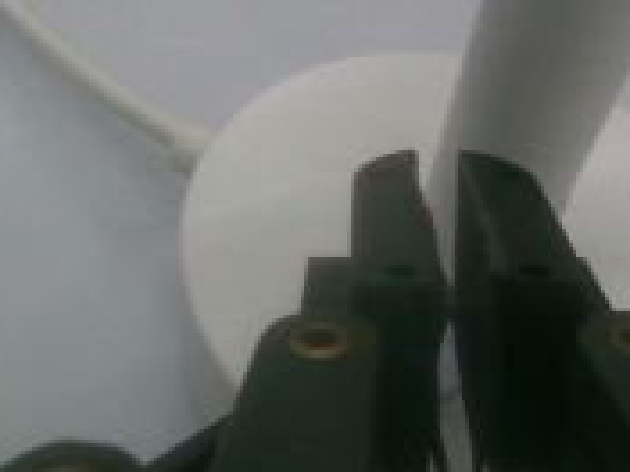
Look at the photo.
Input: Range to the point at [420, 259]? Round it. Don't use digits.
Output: eight centimetres
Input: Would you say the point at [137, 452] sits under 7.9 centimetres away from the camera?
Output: no
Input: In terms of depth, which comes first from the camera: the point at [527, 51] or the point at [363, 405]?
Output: the point at [363, 405]
